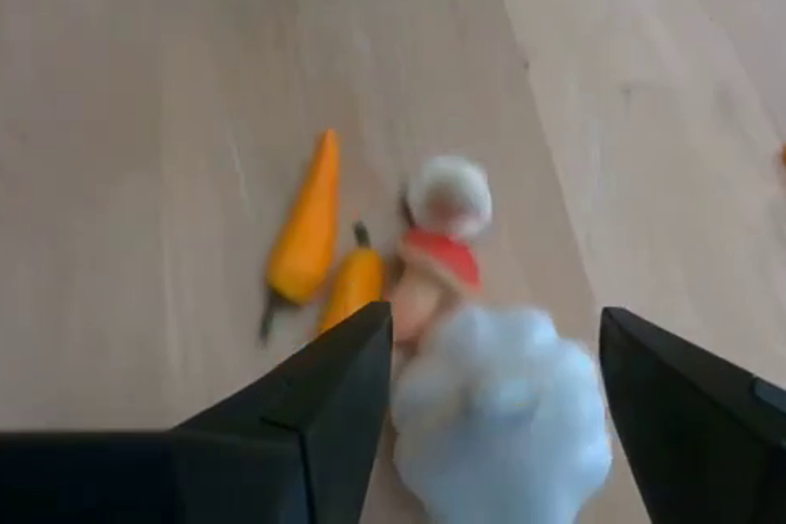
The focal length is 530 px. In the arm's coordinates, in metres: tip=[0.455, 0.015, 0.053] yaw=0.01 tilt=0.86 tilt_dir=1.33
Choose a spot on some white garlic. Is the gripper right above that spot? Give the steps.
White garlic: at (501, 402)
Spot straight below the gripper: (469, 350)
Error right in the image ≈ 0.003 m
Error up in the image ≈ -0.014 m
Image right, in the arm's axes = (cos(yaw), sin(yaw)) = (cos(0.01), sin(0.01)) = (1.000, 0.010)
Image up, in the arm's axes = (-sin(yaw), cos(yaw)) = (-0.010, 1.000)
Move = error right · image right + error up · image up = 0.003 · (1.000, 0.010) + (-0.014) · (-0.010, 1.000) = (0.003, -0.014) m
Target = tip + move = (0.455, 0.015) + (0.003, -0.014) = (0.458, 0.001) m
Distance to move = √(0.003² + (-0.014)²) = 0.014 m
Lined up (within 0.02 m)? 0.014 < 0.02, so yes
